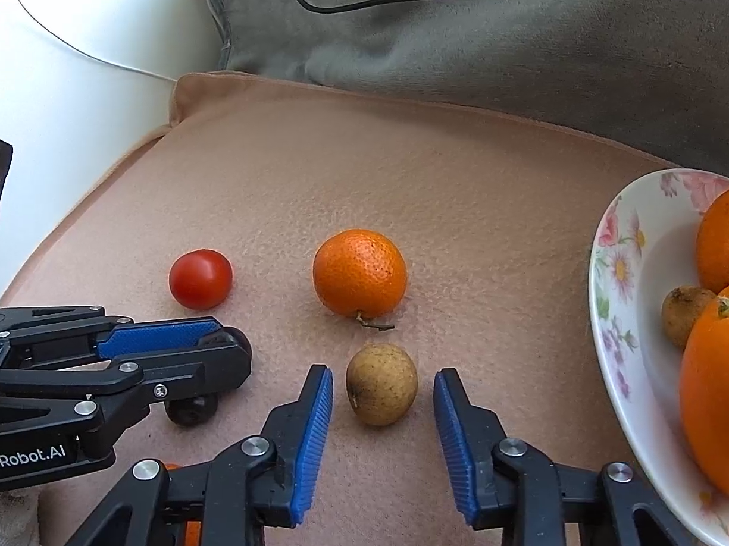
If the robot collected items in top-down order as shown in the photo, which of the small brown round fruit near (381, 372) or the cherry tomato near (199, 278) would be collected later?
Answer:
the small brown round fruit
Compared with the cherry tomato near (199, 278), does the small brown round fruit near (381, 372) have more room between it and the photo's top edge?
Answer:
yes
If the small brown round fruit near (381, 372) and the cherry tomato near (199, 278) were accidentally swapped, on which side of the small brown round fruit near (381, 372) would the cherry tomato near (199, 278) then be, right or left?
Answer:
right
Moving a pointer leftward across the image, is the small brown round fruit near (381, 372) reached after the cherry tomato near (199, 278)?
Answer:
no
